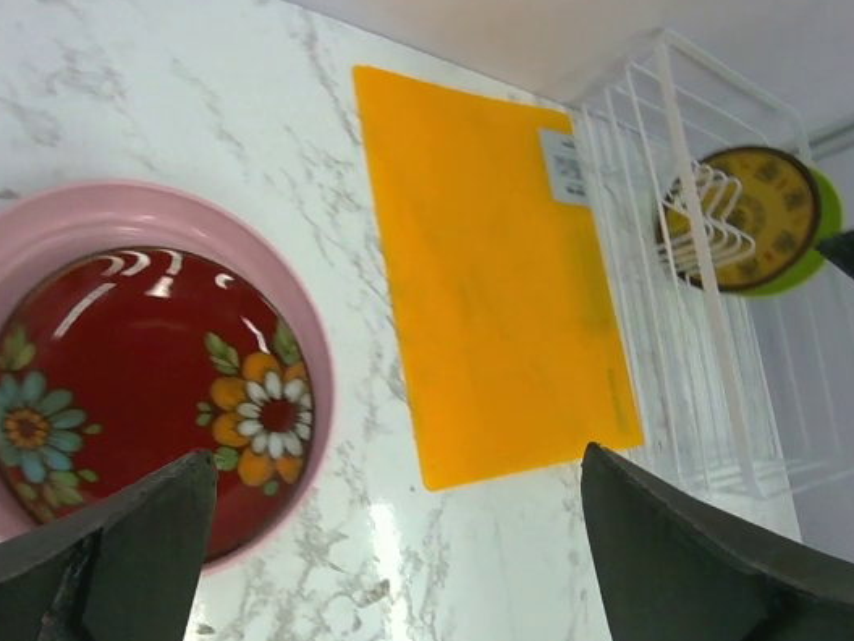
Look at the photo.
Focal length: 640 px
- Could the gripper sweep through the whole right half of the photo and hit the part of the pink plate at (54, 227)?
- No.
- Moving sideways, through which edge could the dark red flowered plate at (139, 355) leave the frame after the shorter trip: left or right?
- Left.
